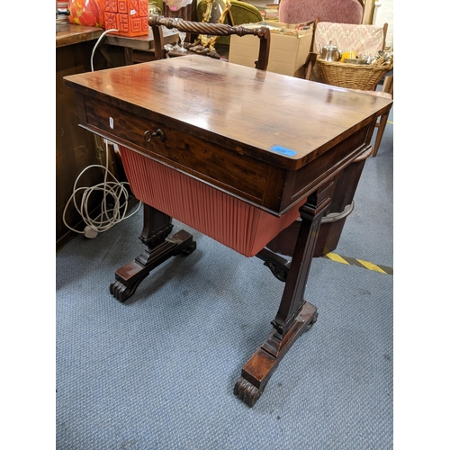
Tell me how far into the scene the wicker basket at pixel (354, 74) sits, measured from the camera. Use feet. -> 10.1 feet
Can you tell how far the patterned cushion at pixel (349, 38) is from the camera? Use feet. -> 11.1 feet
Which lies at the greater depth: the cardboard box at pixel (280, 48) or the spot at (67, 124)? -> The cardboard box at pixel (280, 48)
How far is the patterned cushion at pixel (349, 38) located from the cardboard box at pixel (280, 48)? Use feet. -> 1.9 feet
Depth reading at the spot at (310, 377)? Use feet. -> 6.4 feet
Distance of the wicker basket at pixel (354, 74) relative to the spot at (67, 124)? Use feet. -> 5.8 feet
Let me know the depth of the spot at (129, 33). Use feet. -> 7.1 feet
